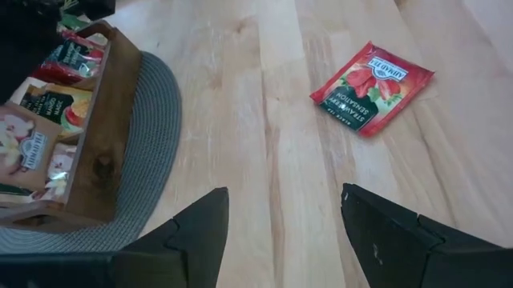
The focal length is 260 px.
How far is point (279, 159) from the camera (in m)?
0.22
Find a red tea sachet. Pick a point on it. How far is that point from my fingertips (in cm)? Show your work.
Where the fingertips would meet: pixel (282, 192), depth ≈ 11.0 cm
Red tea sachet: pixel (370, 86), depth ≈ 21.5 cm
Forward = object depth - fingertip depth = 21.5 - 11.0 = 10.5 cm
Right of the fingertips ≈ 8.3 cm
Down from the fingertips ≈ -6.9 cm
Total distance = √(forward² + right² + down²) = √(10.5² + 8.3² + (-6.9)²) = 15.1 cm
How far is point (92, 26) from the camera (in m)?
0.32
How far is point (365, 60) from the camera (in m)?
0.23
